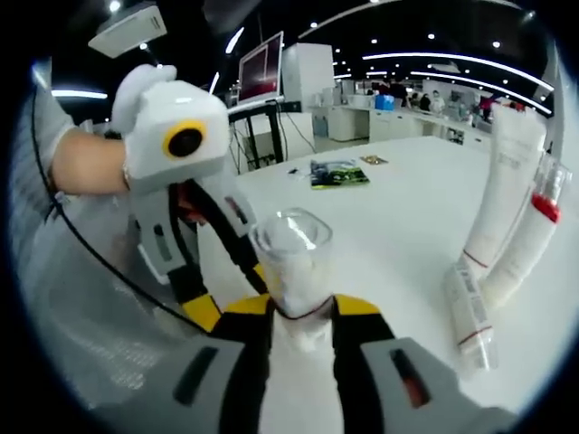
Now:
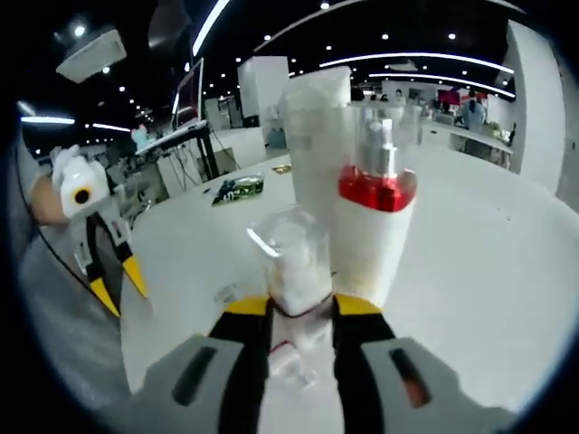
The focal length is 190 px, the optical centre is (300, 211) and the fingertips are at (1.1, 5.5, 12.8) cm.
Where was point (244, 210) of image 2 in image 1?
[354, 197]
